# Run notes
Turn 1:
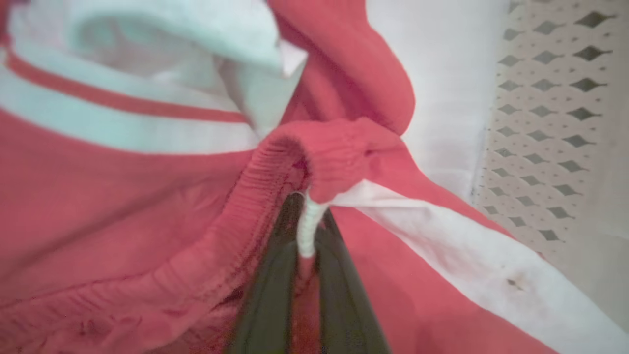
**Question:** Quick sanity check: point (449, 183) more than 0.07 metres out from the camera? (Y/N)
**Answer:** Y

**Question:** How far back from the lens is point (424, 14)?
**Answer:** I'd say 0.110 metres.

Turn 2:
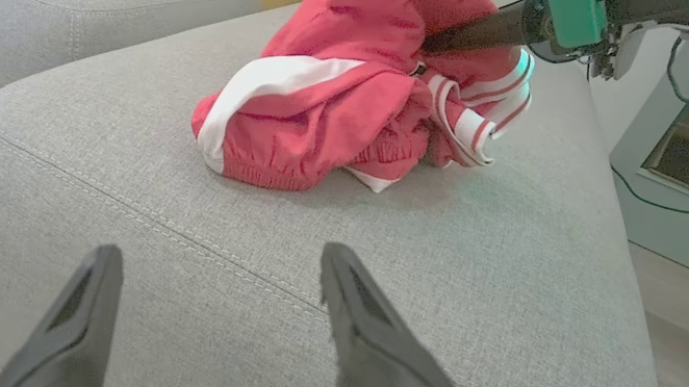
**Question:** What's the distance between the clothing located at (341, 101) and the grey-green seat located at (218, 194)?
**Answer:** That's roughly 0.099 metres.

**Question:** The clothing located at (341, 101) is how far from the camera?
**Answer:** Its depth is about 0.320 metres.

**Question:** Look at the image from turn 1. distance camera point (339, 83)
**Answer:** Depth: 0.101 metres.

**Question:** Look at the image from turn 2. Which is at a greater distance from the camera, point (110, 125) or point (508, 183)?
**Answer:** I think point (508, 183).

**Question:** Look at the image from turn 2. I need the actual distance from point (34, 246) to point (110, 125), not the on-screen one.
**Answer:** Looks like 0.104 metres.

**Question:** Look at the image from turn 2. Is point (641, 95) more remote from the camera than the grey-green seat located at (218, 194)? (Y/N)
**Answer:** Y

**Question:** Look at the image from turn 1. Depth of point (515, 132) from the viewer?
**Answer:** That's 0.128 metres.

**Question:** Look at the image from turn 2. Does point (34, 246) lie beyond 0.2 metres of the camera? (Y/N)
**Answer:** Y

